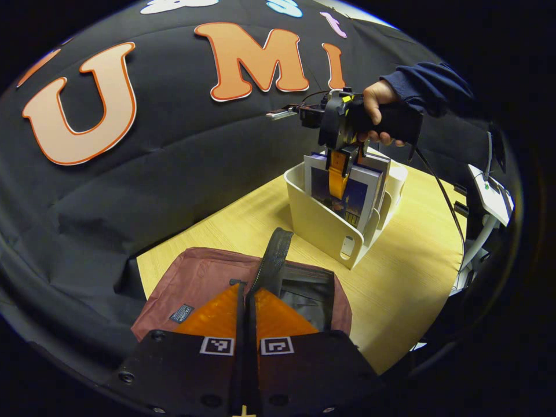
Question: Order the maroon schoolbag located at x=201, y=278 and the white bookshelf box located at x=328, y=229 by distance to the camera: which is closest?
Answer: The maroon schoolbag

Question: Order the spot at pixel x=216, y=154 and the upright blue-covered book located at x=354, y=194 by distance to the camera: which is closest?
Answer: The upright blue-covered book located at x=354, y=194

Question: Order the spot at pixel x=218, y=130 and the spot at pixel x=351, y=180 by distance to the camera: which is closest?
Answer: The spot at pixel x=351, y=180

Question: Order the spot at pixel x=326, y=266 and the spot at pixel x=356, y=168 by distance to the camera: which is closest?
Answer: The spot at pixel x=356, y=168

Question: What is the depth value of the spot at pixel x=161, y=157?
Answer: 36.3 cm

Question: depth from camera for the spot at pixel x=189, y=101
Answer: 32.1 cm

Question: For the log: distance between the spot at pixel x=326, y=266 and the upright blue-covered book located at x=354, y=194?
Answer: 21.0 cm

